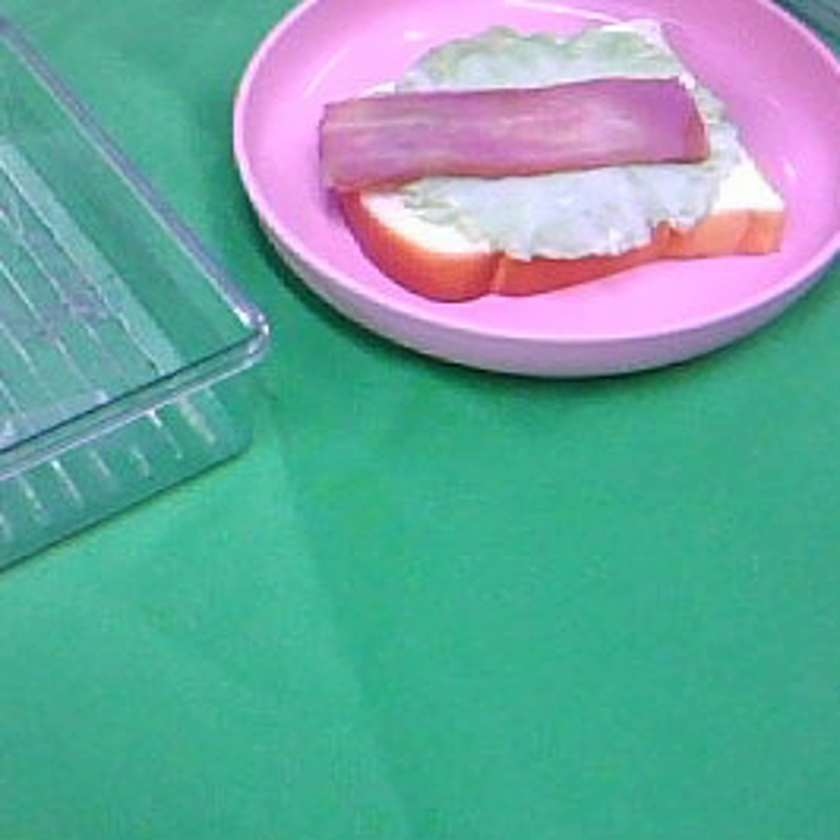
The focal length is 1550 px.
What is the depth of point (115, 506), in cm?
44.6
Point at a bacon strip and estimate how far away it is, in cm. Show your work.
Pixel: (393, 140)
Endpoints: (319, 145), (700, 114)
Size in pixels = sqrt((700 - 319)**2 + (145 - 114)**2) = 382 px
Physical size ~ 12.6 cm
Distance from the camera = focal length * physical size / size in pixels = 1550 * 12.6 / 382 = 51.1 cm
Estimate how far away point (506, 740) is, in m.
0.402
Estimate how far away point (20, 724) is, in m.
0.404
